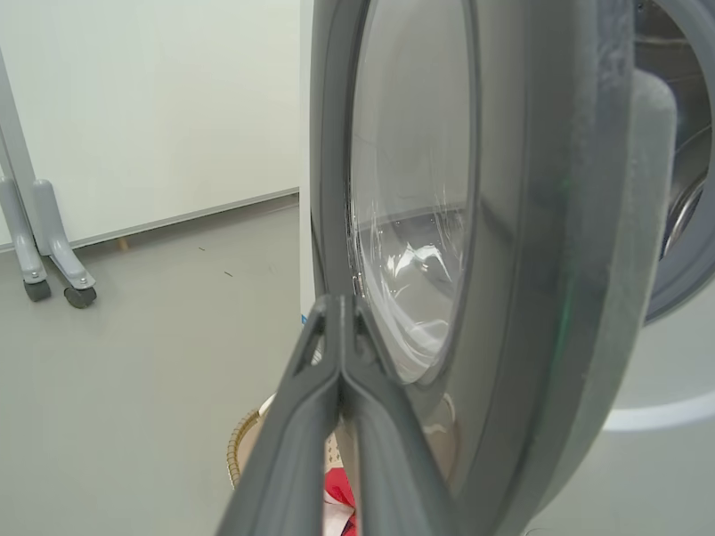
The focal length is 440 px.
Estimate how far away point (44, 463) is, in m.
0.686
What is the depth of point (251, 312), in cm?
110.2
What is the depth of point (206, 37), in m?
0.996
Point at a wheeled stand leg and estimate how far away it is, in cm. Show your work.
Position in the image: (81, 292)
Edge pixels: (34, 185), (87, 306)
Size in pixels = sqrt((87 - 34)^2 + (306 - 185)^2) = 132 px
Physical size ≈ 29.6 cm
Depth = focal length * physical size / size in pixels = 440 * 29.6 / 132 = 98.7 cm
